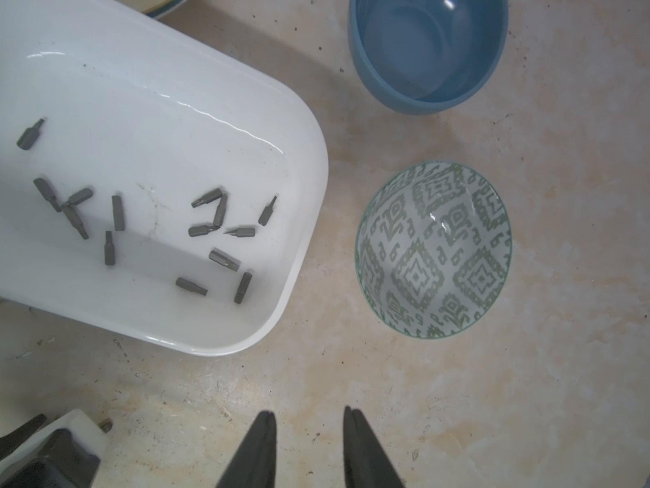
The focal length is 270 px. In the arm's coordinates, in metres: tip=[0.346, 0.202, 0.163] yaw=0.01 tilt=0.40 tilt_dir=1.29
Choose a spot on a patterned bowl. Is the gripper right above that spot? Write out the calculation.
Patterned bowl: at (433, 249)
Going straight down, the gripper lands at: (297, 302)
Gap right in the image ≈ 0.118 m
Gap up in the image ≈ 0.044 m
Image right, in the arm's axes = (cos(yaw), sin(yaw)) = (cos(0.01), sin(0.01)) = (1.000, 0.010)
Image up, in the arm's axes = (-sin(yaw), cos(yaw)) = (-0.010, 1.000)
Move = gap right × image right + gap up × image up = 0.118 × (1.000, 0.010) + 0.044 × (-0.010, 1.000) = (0.118, 0.045) m
Target = tip + move = (0.346, 0.202) + (0.118, 0.045) = (0.464, 0.247) m
Length of the move = √(0.118² + 0.045²) = 0.126 m
Lined up (within 0.02 m)? 0.126 ≥ 0.02, so no
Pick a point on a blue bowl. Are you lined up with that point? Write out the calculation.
Blue bowl: at (390, 98)
Going straight down, the gripper lands at: (297, 302)
Gap right in the image ≈ 0.065 m
Gap up in the image ≈ 0.148 m
Image right, in the arm's axes = (cos(yaw), sin(yaw)) = (cos(0.01), sin(0.01)) = (1.000, 0.010)
Image up, in the arm's axes = (-sin(yaw), cos(yaw)) = (-0.010, 1.000)
Move = gap right × image right + gap up × image up = 0.065 × (1.000, 0.010) + 0.148 × (-0.010, 1.000) = (0.064, 0.149) m
Target = tip + move = (0.346, 0.202) + (0.064, 0.149) = (0.410, 0.351) m
Length of the move = √(0.064² + 0.149²) = 0.162 m
Lined up (within 0.02 m)? 0.162 ≥ 0.02, so no
